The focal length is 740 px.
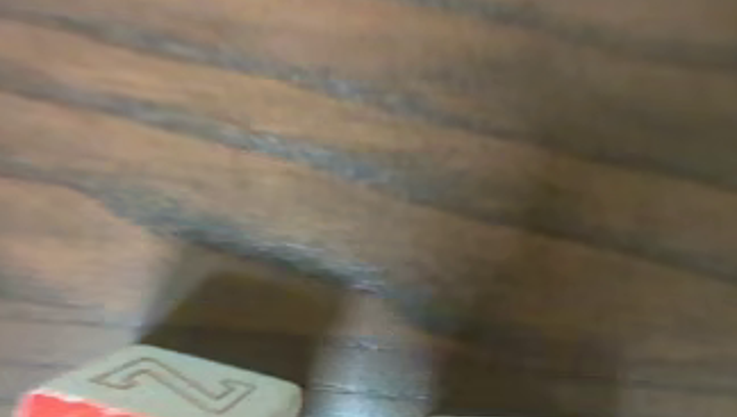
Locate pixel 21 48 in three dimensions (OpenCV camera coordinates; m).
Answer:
(-0.055, -0.026, 0.135)

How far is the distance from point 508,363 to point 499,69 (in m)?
0.049

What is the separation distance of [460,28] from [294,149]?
34 mm

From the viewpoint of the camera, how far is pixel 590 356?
120 millimetres

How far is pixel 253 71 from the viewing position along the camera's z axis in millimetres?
129

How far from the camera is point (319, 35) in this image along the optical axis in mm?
127

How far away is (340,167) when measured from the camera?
127mm

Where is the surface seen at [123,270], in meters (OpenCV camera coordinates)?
(-0.040, 0.011, 0.132)

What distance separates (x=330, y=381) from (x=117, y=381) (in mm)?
34

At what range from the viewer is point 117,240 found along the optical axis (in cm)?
13.2

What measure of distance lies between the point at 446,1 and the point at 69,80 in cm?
6.4

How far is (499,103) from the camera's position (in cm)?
12.2

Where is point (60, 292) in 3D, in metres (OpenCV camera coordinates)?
(-0.051, 0.015, 0.134)

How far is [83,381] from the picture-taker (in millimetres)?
107

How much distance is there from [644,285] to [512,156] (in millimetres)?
31

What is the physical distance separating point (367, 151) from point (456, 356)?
37 millimetres

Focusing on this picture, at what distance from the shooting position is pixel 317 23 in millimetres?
127

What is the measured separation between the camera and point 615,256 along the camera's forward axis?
11.9cm
